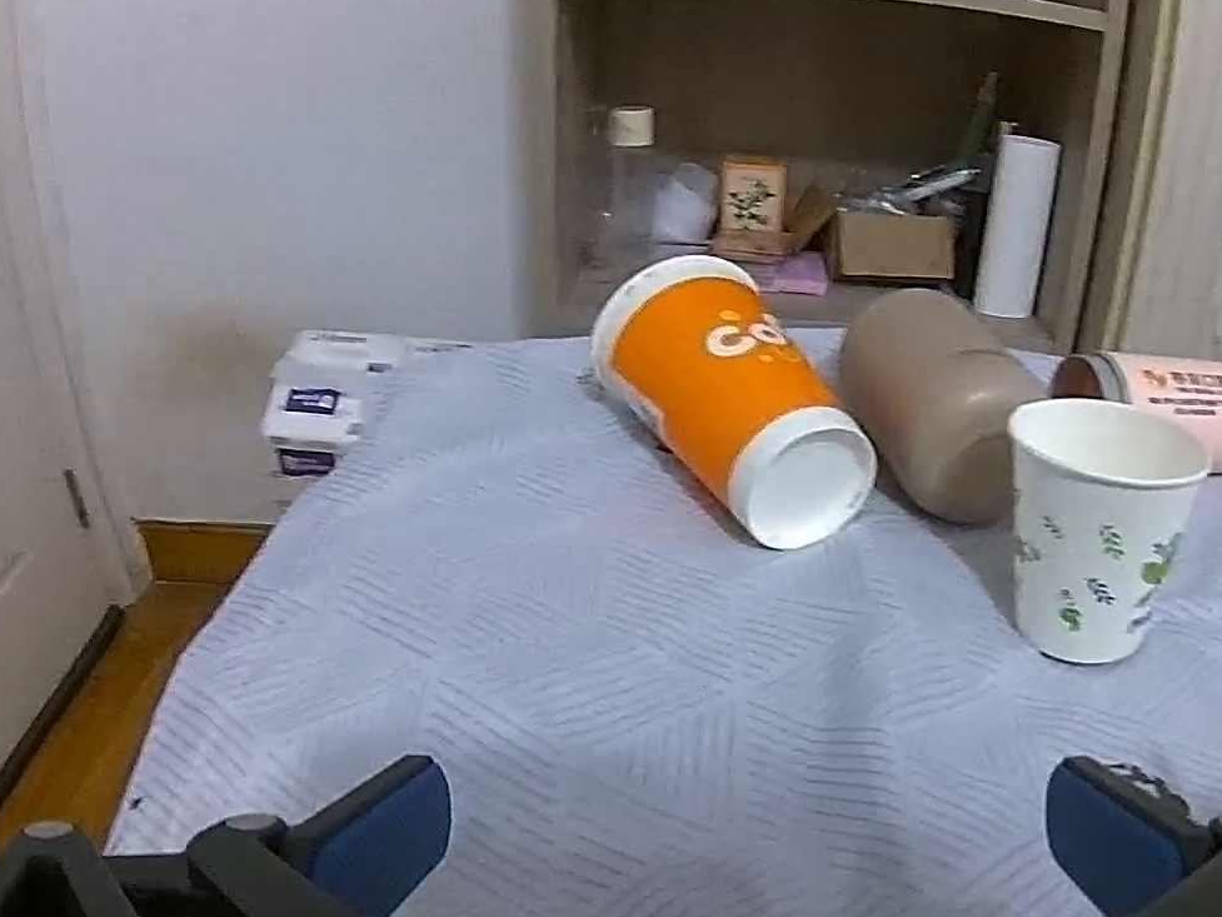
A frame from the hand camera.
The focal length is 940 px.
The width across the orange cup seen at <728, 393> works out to seven centimetres.
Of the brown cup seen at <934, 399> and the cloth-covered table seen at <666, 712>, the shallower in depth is the cloth-covered table.
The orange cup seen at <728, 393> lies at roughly thirty-seven centimetres from the camera.
